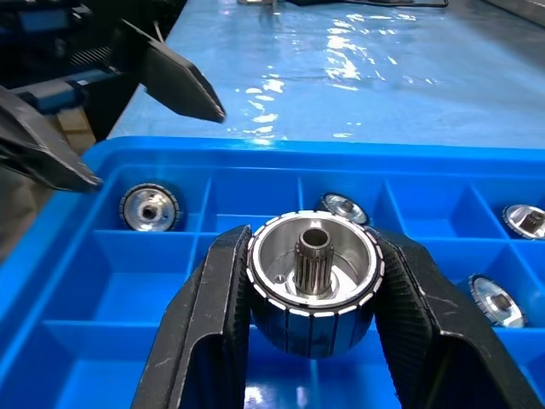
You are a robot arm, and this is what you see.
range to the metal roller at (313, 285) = 7.9 centimetres
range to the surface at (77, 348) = 13.9 centimetres
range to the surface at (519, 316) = 15.3 centimetres
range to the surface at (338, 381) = 14.0 centimetres
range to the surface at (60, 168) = 10.4 centimetres
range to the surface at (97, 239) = 16.6 centimetres
